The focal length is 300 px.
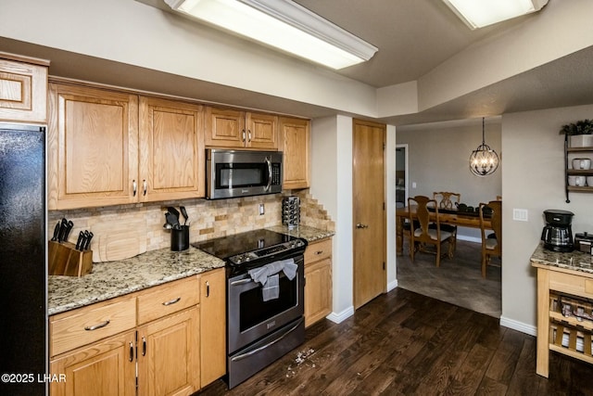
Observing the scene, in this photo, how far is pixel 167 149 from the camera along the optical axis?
2.18 m

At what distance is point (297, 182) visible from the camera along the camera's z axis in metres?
3.15

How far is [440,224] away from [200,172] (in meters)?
4.31

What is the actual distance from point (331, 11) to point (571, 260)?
7.98 ft

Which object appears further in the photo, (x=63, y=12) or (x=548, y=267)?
(x=548, y=267)

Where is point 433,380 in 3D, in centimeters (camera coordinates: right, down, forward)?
(101, 135, 222)

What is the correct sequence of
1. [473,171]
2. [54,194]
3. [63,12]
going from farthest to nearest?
1. [473,171]
2. [54,194]
3. [63,12]

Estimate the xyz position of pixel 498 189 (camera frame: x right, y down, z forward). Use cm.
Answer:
(392, -16, 583)

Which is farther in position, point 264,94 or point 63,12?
point 264,94

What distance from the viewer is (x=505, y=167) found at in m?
2.92

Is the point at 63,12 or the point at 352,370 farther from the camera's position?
the point at 352,370

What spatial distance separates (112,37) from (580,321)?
3.40 meters

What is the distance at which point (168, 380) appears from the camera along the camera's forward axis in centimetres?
190

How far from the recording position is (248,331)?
7.40ft

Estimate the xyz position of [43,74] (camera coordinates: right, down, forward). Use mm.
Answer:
(-1197, -582, 1424)

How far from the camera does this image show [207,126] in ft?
7.76

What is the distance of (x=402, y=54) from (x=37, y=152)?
2272mm

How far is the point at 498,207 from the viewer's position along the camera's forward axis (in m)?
4.04

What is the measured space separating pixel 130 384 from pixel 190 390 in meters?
0.43

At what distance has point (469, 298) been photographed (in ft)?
11.8

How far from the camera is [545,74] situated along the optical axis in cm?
170

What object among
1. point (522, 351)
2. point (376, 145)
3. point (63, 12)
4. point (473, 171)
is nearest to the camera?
point (63, 12)

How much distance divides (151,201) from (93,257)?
51 centimetres
